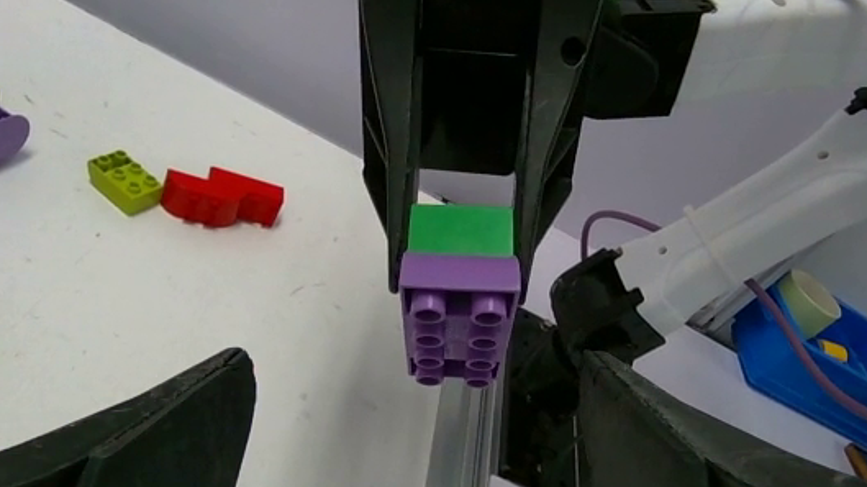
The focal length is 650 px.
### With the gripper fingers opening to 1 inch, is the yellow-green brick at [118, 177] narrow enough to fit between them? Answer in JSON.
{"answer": false}

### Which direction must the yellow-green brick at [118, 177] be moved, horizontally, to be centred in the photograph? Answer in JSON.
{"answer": "right"}

